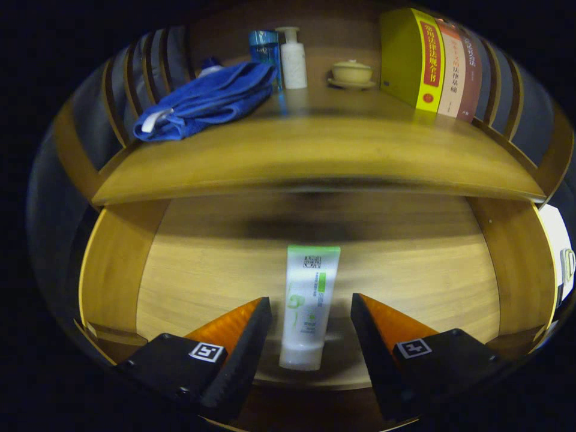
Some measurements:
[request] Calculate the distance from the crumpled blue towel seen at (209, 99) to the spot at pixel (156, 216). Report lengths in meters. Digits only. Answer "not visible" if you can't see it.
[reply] 0.174
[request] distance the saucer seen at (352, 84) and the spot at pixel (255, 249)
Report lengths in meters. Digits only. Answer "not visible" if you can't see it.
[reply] 0.370
